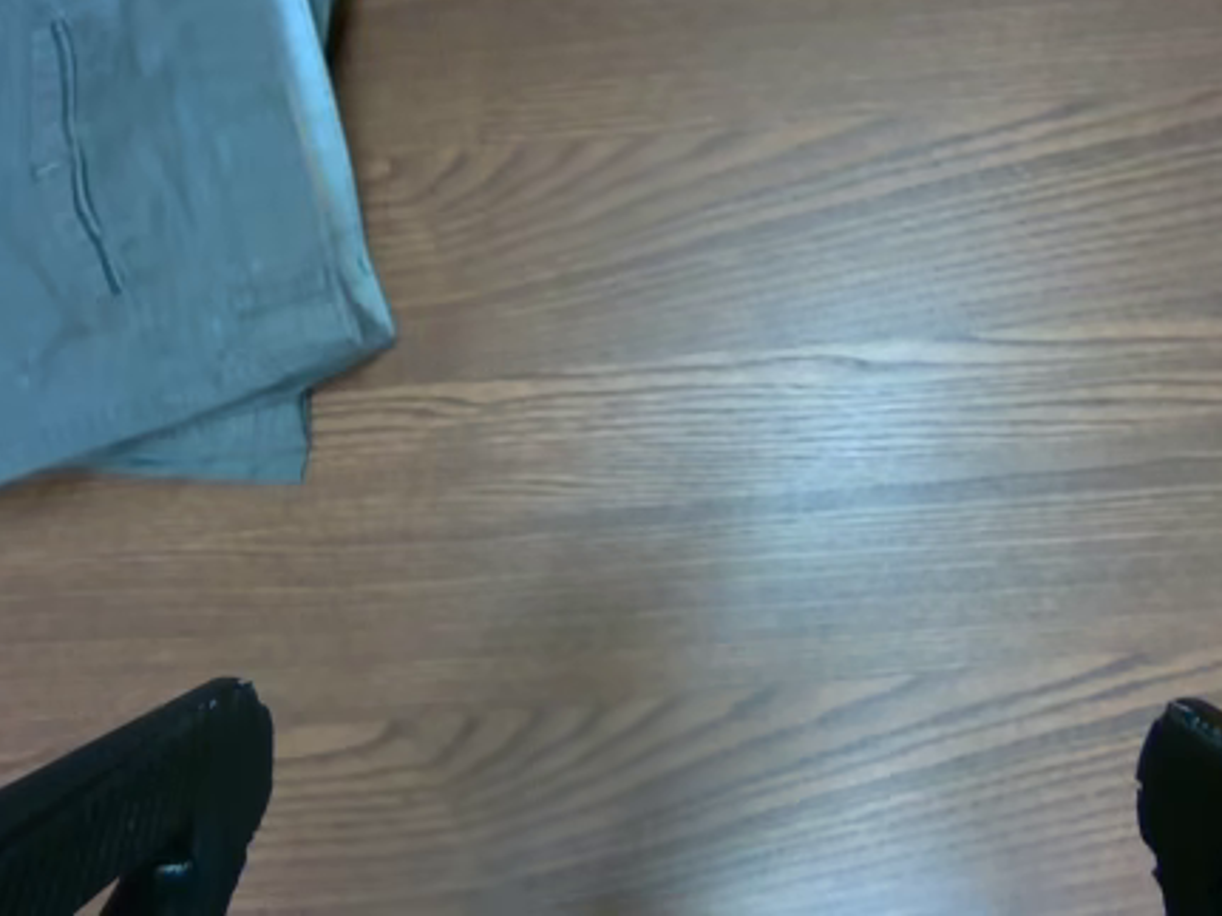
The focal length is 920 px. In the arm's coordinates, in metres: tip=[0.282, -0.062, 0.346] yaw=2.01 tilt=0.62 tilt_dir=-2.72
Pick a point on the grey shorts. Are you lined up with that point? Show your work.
Grey shorts: pixel (89, 279)
Spot straight below the gripper: (699, 598)
Offset right in the image ≈ -0.269 m
Offset up in the image ≈ 0.137 m
Image right, in the arm's axes = (cos(yaw), sin(yaw)) = (cos(2.01), sin(2.01)) = (-0.425, 0.905)
Image up, in the arm's axes = (-sin(yaw), cos(yaw)) = (-0.905, -0.425)
Move = offset right × image right + offset up × image up = -0.269 × (-0.425, 0.905) + 0.137 × (-0.905, -0.425) = (-0.010, -0.302) m
New position = tip + move = (0.282, -0.062) + (-0.010, -0.302) = (0.272, -0.364) m
Distance to move = √((-0.010)² + (-0.302)²) = 0.302 m
Lined up (within 0.02 m)? 0.302 ≥ 0.02, so no
